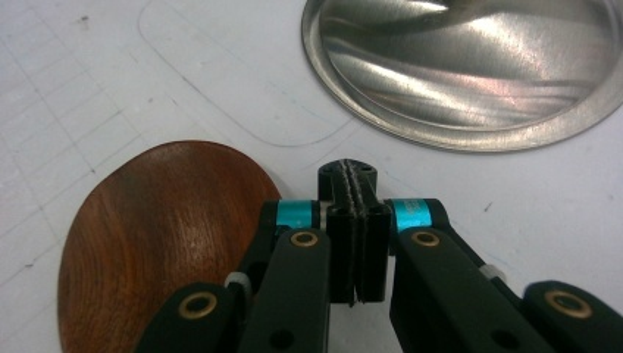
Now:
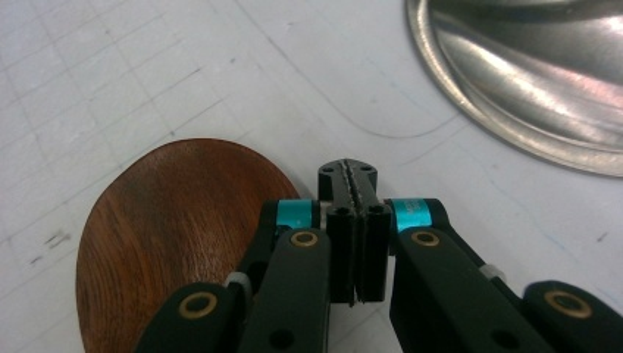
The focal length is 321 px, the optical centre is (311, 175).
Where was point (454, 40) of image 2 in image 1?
[343, 58]
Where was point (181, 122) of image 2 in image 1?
[101, 160]
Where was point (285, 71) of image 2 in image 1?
[198, 103]
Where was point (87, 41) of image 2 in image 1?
[16, 101]
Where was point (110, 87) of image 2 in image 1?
[36, 137]
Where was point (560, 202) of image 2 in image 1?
[448, 181]
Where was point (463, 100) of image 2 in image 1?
[355, 106]
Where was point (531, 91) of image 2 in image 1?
[410, 90]
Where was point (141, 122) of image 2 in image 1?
[64, 165]
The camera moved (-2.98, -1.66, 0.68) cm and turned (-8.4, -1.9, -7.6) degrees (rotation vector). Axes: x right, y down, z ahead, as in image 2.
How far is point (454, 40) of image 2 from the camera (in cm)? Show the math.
Match in image 1: (343, 58)
Lens distortion: small
Without the rotation = (343, 58) rotated by (8.4, 1.9, 7.6) degrees = (376, 7)
Disparity in x = 376 - 454 = -78 px
Pixels from centre = 376 - 311 = 65 px
Depth = (focal length × move right - pixels from centre × move ahead) / disparity = (321 × (-2.98) - 65 × 0.68) / (-78) = (-956.58 - 44.2) / (-78) = -1000.78 / (-78) = 12.8 cm
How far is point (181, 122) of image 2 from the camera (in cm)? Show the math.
Match in image 1: (101, 160)
Lens distortion: small
Without the rotation = (101, 160) rotated by (8.4, 1.9, 7.6) degrees = (118, 86)
Disparity in x = 118 - 181 = -63 px
Pixels from centre = 118 - 311 = -193 px
Depth = (focal length × move right - pixels from centre × move ahead) / disparity = (321 × (-2.98) - (-193) × 0.68) / (-63) = (-956.58 - (-131.24)) / (-63) = -825.34 / (-63) = 13.1 cm
